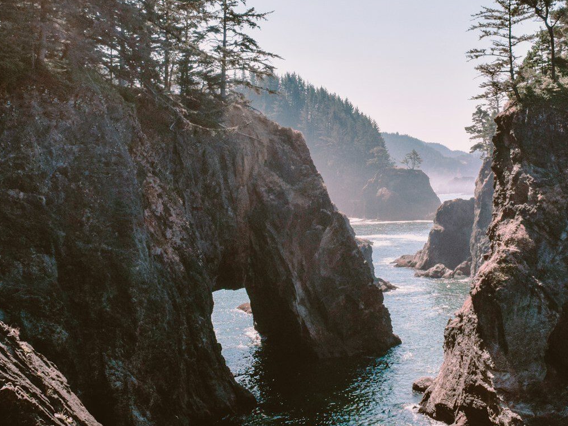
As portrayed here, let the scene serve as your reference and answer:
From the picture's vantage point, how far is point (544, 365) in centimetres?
2237

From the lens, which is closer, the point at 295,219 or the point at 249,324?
the point at 295,219

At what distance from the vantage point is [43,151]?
22.9 m

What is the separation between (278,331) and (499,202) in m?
20.1

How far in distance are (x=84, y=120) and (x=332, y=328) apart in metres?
23.6

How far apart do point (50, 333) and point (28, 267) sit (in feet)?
8.91

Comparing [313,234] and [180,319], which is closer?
[180,319]

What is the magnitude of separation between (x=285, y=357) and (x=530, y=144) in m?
23.3

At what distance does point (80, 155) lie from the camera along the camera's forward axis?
79.7 ft

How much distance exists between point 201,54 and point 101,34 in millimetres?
8292

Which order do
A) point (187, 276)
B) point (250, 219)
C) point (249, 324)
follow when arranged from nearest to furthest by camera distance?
point (187, 276) → point (250, 219) → point (249, 324)

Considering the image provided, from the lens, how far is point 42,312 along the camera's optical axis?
849 inches

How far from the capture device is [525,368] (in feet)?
74.0

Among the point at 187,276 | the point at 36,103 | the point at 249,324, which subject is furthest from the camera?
the point at 249,324

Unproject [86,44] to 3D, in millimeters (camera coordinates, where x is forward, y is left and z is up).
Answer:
(24997, 8979, 7815)

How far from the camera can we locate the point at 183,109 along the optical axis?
30.6 meters

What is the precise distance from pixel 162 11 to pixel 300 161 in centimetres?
1466

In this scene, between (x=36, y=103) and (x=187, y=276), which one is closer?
(x=36, y=103)

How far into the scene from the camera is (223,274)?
37511 millimetres

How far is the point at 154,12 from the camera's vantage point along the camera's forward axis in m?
30.2

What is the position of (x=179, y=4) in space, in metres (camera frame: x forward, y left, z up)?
(37.38, 7.23, 14.83)

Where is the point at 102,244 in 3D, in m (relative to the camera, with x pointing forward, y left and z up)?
(23.91, 7.79, -1.34)

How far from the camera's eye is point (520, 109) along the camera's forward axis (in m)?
26.4
